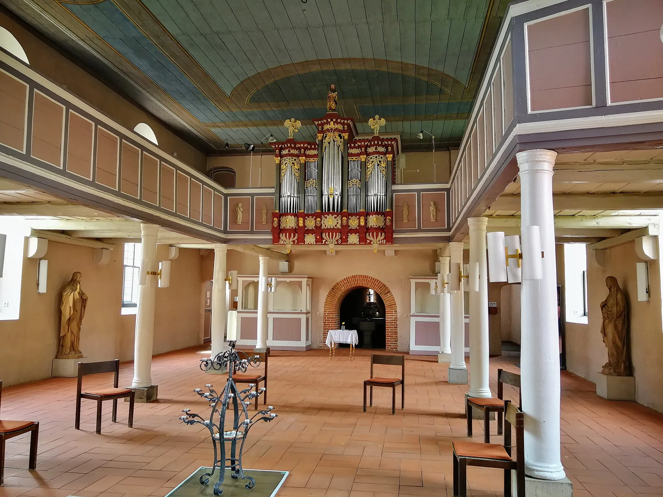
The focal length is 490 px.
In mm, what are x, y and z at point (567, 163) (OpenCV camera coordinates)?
(2438, -879, 5070)

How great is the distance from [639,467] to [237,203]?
8826 millimetres

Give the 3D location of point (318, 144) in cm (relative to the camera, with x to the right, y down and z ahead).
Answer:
(-28, -227, 1067)

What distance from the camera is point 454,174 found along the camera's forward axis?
923cm

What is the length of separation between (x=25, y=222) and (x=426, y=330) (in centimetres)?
1106

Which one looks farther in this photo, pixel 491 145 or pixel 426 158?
pixel 426 158

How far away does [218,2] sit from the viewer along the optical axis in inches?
263

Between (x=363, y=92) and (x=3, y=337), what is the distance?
835cm

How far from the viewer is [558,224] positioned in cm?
805

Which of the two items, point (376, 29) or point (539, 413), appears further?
point (376, 29)

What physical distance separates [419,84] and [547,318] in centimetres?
652

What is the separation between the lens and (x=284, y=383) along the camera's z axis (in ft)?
33.1

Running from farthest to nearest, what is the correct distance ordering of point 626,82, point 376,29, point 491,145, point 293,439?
1. point 376,29
2. point 293,439
3. point 491,145
4. point 626,82

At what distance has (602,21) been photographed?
379 centimetres

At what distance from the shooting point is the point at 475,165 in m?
6.25

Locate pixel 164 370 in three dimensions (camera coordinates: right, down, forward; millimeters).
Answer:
(-3963, 2904, 11656)

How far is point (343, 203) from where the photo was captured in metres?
10.6

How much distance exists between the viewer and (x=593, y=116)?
379 cm

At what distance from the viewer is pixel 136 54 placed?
811 cm

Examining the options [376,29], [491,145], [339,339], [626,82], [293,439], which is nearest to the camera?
[626,82]

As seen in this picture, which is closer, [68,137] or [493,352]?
[68,137]

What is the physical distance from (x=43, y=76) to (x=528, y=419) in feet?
19.5

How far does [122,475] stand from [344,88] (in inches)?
299
